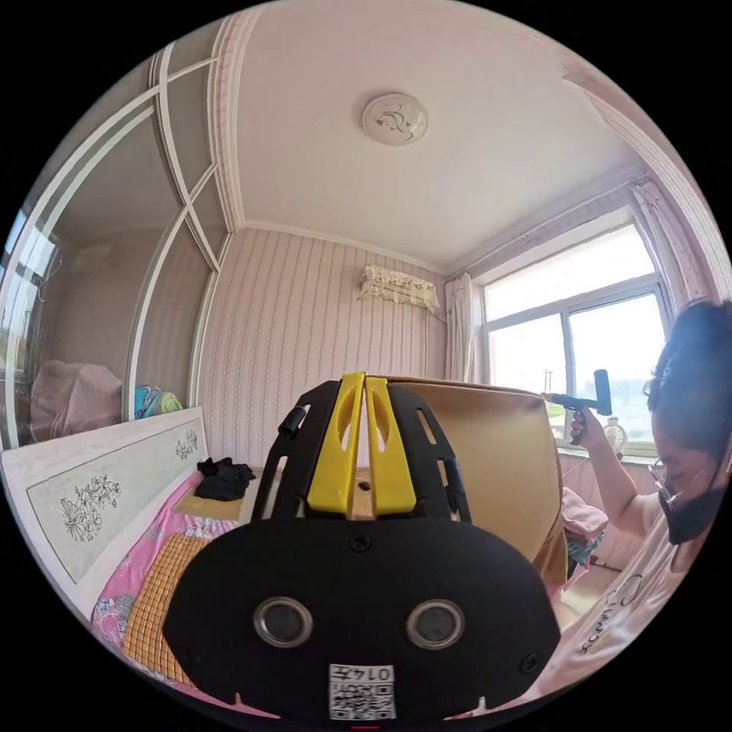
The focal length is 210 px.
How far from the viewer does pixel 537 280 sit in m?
1.784

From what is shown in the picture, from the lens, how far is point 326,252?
6.794 feet

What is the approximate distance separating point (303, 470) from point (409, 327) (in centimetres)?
238.8

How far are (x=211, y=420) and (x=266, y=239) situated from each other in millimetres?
1858

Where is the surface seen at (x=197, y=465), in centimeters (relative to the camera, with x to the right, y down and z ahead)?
(-127.8, 68.8, 119.3)

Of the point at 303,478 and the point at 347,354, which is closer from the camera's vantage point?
the point at 303,478

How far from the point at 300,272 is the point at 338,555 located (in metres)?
2.276

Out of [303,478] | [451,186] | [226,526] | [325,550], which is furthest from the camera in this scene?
[451,186]

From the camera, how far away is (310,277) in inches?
77.92

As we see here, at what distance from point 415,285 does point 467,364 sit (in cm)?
107.4

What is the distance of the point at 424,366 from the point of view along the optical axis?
2375 millimetres

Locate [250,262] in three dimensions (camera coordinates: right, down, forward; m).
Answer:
(-1.185, -1.084, 1.764)

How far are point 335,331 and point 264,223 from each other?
4.710 feet

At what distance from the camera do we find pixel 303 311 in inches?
75.46

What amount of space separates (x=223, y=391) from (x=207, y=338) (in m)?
0.506

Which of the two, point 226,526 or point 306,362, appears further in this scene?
point 306,362

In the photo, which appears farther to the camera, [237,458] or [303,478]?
[237,458]

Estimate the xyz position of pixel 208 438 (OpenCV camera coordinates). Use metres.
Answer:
(-1.384, 0.566, 1.476)

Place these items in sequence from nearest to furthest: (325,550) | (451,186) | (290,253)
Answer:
(325,550) < (451,186) < (290,253)

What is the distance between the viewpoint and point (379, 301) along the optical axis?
2234 mm

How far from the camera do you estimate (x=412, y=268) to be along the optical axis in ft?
8.127

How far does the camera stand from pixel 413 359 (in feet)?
7.634

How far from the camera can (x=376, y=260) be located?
7.527 ft
